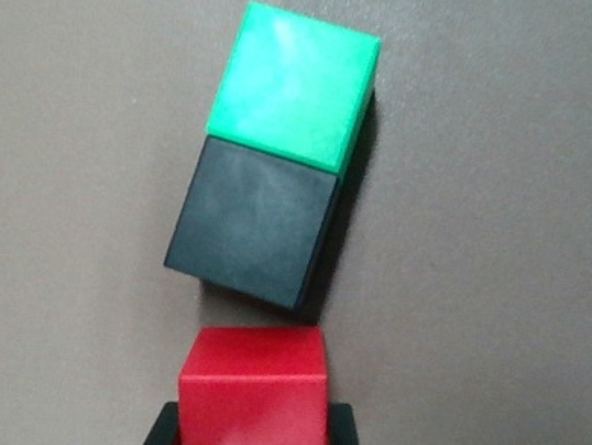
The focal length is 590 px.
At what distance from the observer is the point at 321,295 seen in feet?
0.592

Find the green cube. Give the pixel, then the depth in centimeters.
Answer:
(293, 82), 15.4 centimeters

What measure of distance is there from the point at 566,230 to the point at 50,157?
16.4 cm

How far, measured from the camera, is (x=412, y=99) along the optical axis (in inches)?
7.18

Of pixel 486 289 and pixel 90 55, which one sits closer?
pixel 486 289

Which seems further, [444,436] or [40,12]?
[40,12]

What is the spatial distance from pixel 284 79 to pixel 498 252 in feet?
0.267

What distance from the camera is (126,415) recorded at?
184mm

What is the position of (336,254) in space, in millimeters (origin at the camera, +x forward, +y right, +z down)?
(181, 12, 10)

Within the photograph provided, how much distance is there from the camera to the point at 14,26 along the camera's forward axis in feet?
0.653

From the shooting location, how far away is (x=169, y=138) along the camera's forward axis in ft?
0.623

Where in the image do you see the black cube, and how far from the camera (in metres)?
(257, 233), 0.152 metres

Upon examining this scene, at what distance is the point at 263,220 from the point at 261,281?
16 mm

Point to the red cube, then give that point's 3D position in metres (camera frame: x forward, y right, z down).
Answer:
(254,407), at (0.134, -0.010, 0.042)

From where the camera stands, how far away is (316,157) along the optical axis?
15.2cm

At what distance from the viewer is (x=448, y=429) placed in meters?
0.173

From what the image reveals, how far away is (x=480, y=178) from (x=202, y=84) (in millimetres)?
92

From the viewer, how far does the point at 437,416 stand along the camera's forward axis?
0.173 meters

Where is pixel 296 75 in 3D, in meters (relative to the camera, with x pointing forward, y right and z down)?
(0.154, 0.000, -0.038)
